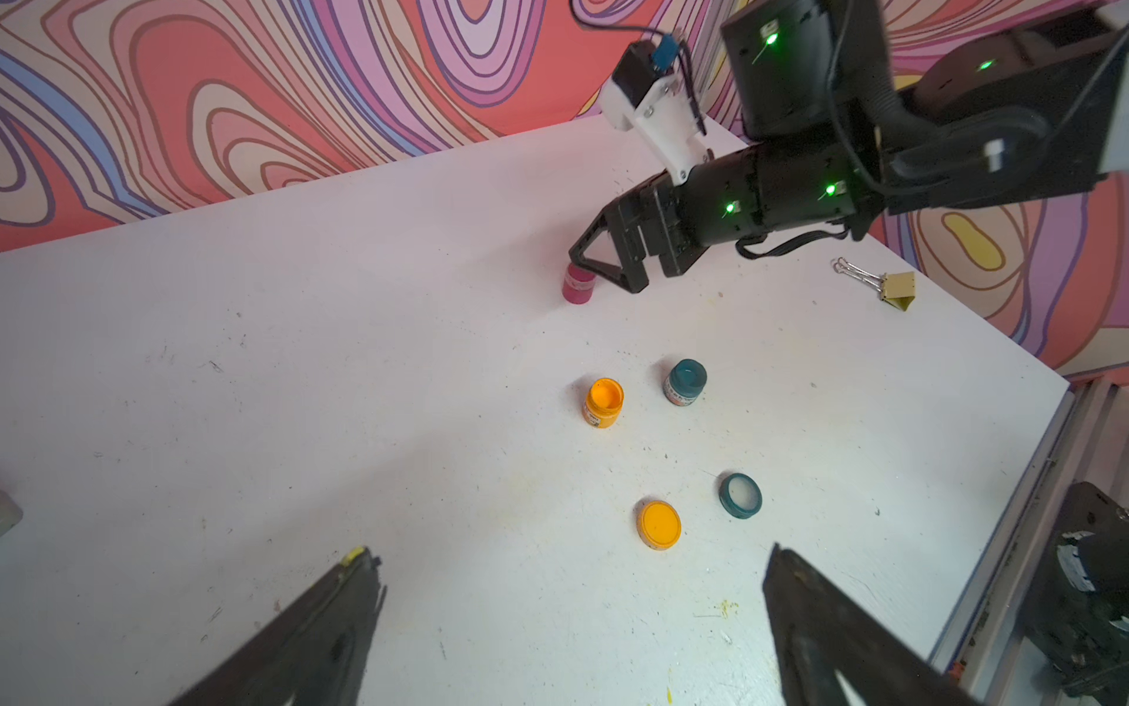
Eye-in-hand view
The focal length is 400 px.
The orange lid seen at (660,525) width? 1.4 inches
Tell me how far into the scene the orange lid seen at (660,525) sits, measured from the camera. 12.2 inches
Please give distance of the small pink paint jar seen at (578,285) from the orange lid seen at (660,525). 8.9 inches
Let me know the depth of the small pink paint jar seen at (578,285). 16.3 inches
